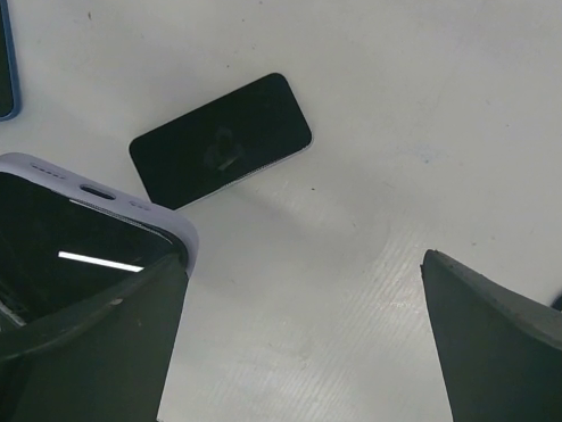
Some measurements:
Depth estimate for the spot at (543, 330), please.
roughly 0.079 meters

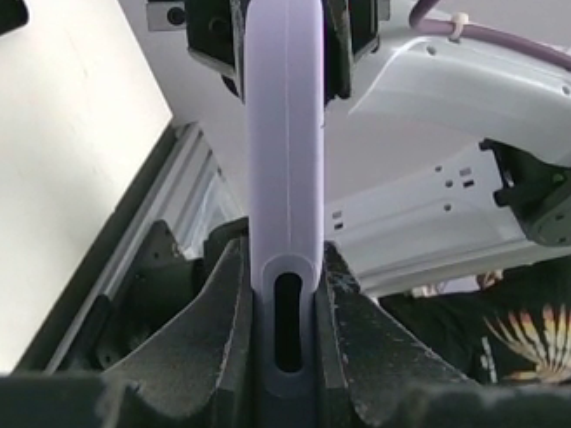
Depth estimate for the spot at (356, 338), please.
roughly 0.092 meters

